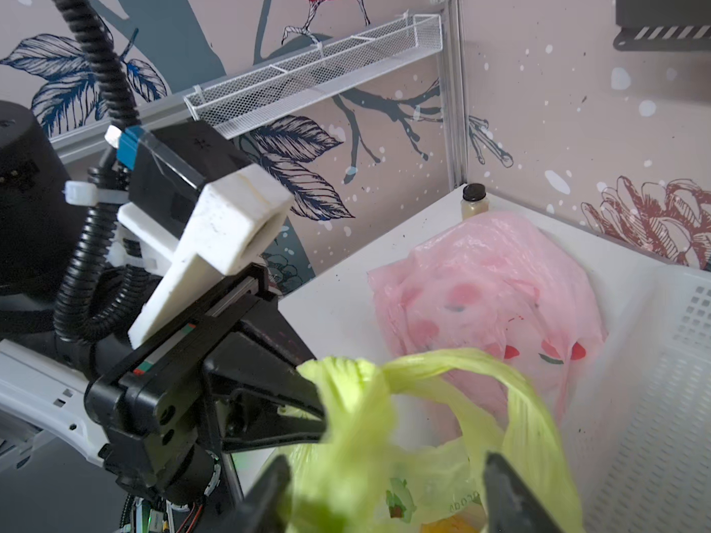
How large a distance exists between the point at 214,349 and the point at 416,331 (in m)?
0.44

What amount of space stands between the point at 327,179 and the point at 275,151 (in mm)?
122

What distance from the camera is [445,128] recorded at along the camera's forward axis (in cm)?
84.6

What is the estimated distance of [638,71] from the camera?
49.3cm

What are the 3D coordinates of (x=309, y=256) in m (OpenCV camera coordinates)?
(-0.101, -0.020, 0.804)

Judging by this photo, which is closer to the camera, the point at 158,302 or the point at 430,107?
the point at 158,302

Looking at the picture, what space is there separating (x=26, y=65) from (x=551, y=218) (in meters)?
0.87

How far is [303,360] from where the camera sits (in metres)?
0.17

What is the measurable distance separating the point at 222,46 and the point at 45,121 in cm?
26.2

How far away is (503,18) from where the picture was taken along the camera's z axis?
63.3 centimetres

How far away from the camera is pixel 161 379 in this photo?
143 millimetres

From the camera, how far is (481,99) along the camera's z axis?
766mm

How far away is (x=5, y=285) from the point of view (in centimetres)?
16.4

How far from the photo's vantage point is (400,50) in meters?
0.65

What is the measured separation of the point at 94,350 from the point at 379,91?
2.272 feet

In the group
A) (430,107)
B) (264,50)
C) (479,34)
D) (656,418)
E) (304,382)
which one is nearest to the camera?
(304,382)

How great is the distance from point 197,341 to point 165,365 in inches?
0.62

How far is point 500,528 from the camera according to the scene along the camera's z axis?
0.252 ft

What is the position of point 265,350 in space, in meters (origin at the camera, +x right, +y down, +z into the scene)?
(-0.042, 0.038, 0.167)

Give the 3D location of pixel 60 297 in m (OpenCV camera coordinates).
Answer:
(-0.122, 0.012, 0.153)

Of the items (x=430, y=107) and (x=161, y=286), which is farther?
(x=430, y=107)

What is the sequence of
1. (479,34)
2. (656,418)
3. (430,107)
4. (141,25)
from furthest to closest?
1. (430,107)
2. (479,34)
3. (141,25)
4. (656,418)

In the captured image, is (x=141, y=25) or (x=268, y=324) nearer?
(x=268, y=324)
